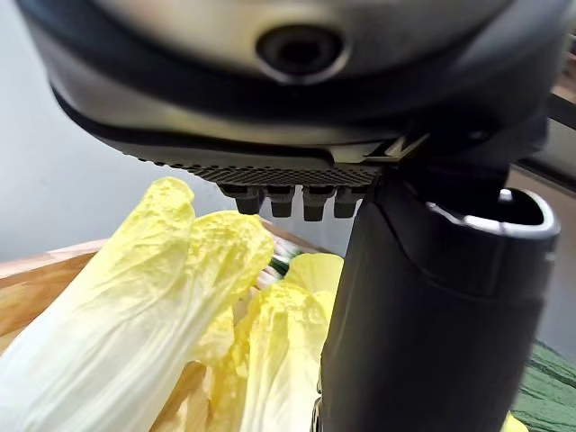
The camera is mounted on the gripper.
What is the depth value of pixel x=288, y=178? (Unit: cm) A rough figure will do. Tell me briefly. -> About 8 cm from the camera.
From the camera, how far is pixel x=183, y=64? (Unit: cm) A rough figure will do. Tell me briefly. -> Looks like 4 cm.
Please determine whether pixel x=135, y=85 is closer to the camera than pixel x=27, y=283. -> Yep
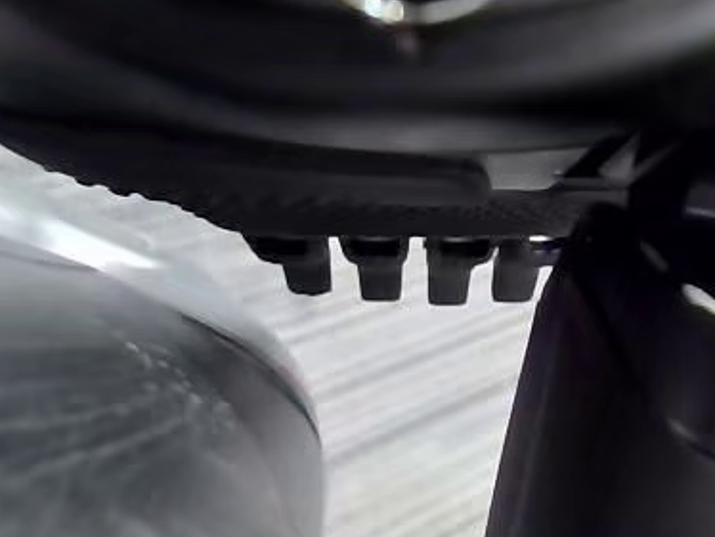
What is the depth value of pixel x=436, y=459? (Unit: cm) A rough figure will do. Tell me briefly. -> About 66 cm from the camera.
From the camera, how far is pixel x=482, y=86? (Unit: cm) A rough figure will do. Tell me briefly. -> Looks like 5 cm.
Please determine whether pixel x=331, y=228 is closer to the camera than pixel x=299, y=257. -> Yep
